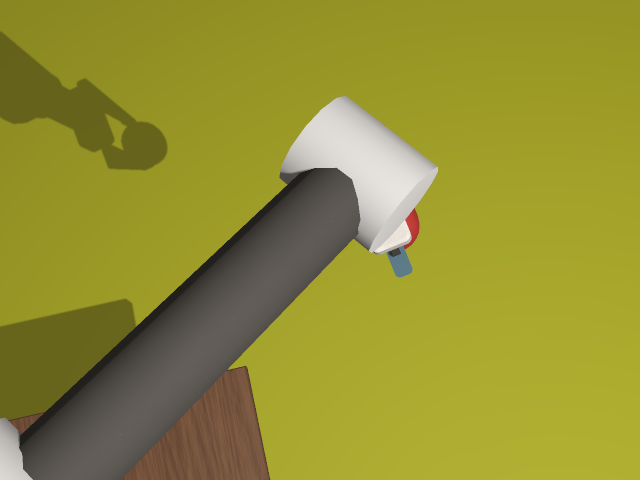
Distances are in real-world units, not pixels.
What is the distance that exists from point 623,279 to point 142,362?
1839 mm

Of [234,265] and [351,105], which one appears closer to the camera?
[234,265]

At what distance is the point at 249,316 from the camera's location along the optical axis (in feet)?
1.651

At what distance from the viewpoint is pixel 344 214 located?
54.3 centimetres

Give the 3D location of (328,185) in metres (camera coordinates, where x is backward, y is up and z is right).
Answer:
(-0.544, 0.036, 0.006)

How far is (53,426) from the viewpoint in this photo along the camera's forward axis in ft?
1.483

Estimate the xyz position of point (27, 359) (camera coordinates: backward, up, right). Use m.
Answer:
(-2.039, -0.296, -0.725)

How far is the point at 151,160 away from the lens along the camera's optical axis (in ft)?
7.171

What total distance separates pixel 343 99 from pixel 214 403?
710 mm

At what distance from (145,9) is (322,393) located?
3.864 feet

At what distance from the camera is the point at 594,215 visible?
213.8cm

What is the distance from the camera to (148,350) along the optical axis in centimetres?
47.6

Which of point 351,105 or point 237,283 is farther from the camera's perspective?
point 351,105

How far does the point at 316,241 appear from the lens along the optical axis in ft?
1.739

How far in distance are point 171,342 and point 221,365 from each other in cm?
3.6

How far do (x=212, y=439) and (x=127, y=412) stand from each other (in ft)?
2.397

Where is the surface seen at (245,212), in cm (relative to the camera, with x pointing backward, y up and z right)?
(-214.4, 7.2, -19.4)

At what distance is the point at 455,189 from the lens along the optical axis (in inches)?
85.03

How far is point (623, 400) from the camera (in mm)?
2005

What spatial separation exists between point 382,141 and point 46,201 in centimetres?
176.8
